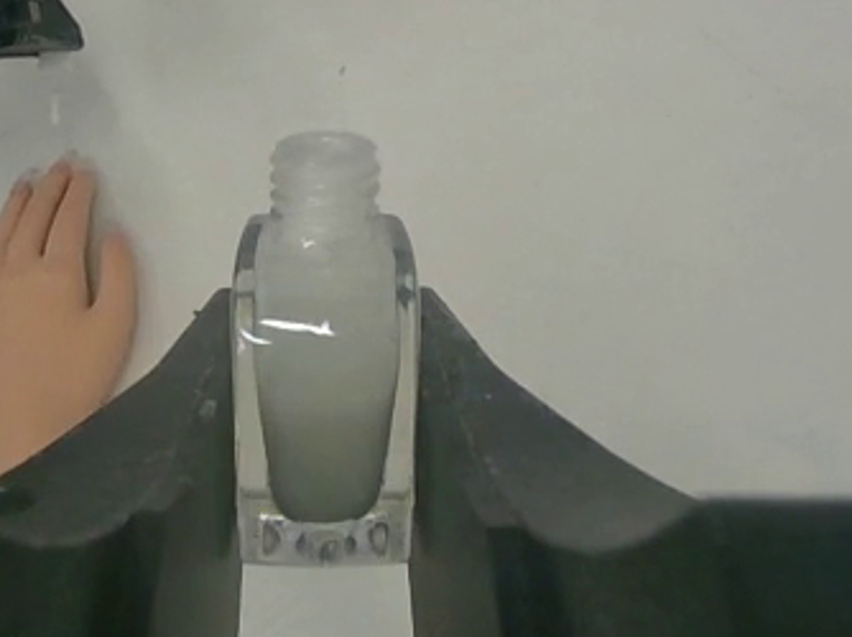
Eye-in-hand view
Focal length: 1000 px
* **the bottle at (325, 258) observed depth (cm):** 11.1
* **the bottle at (325, 258) span (cm):** 4.5
* **the bottle at (325, 258) width (cm):** 1.6
